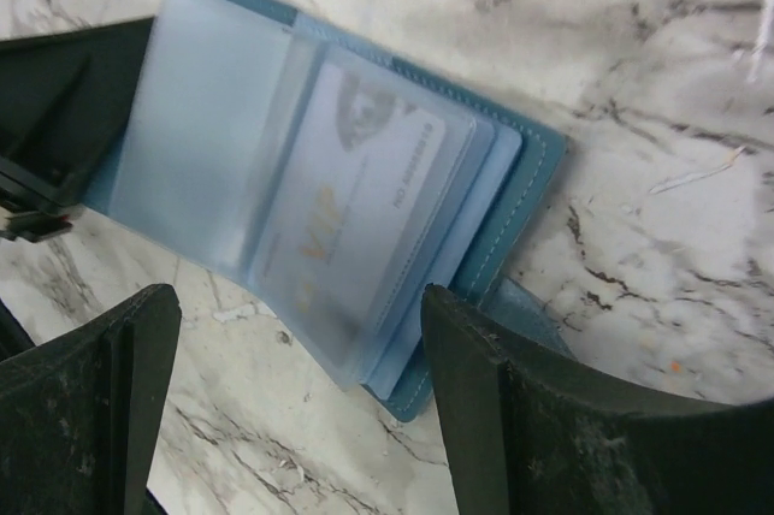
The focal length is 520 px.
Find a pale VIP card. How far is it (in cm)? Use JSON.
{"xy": [371, 136], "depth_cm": 15.8}
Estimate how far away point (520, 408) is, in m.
0.077
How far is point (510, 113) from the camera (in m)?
0.140
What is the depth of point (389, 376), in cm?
16.6
